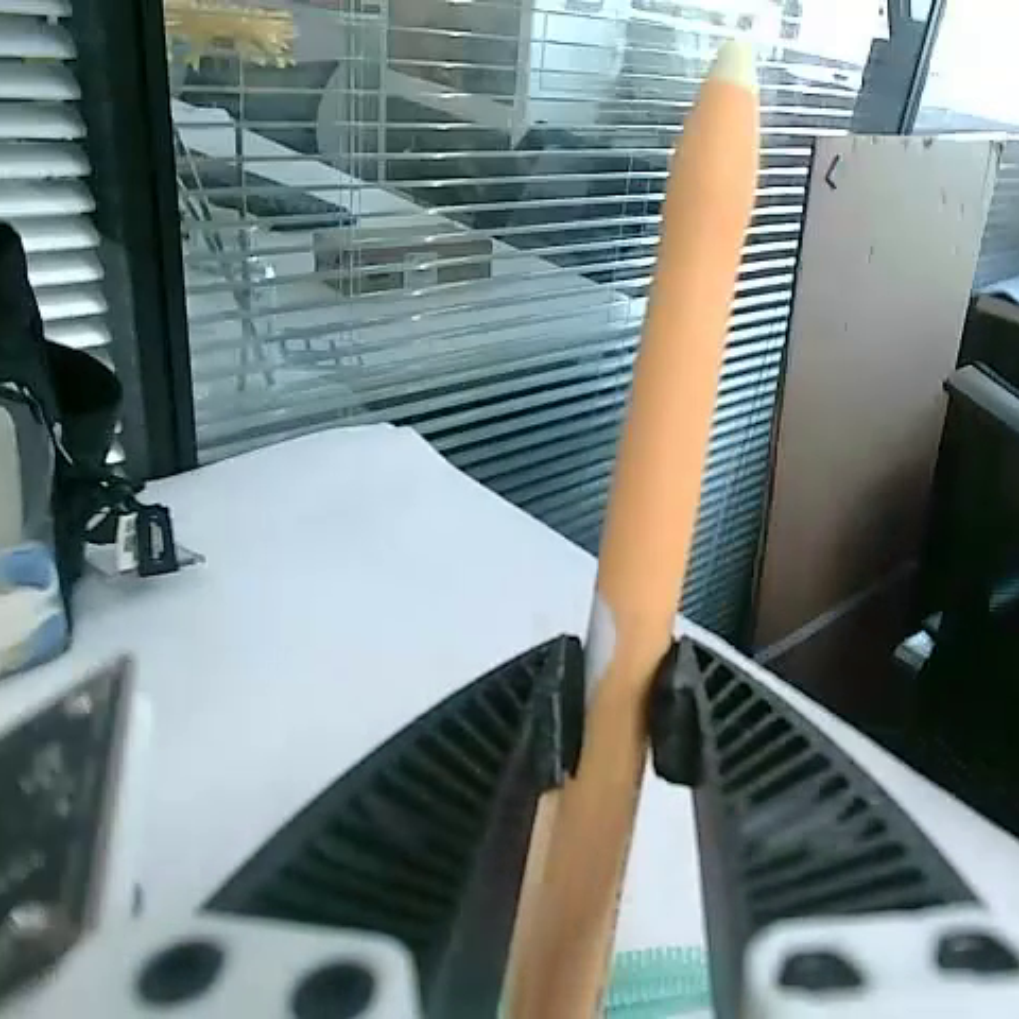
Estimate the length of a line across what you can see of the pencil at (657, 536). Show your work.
Real size ≈ 1.3 cm
Edges: (607, 527), (690, 543)
Size in the image = √((690 - 607)² + (543 - 527)²) = 85 px
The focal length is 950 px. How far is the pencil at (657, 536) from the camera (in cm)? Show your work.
Depth = focal length × real size / size in the image = 950 × 1.3 / 85 = 14.5 cm
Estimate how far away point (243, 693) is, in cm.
51.8
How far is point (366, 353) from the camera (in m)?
0.823
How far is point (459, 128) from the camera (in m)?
0.800
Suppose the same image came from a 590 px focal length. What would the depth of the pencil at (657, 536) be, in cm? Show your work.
Depth = focal length × real size / size in the image = 590 × 1.3 / 85 = 9.0 cm
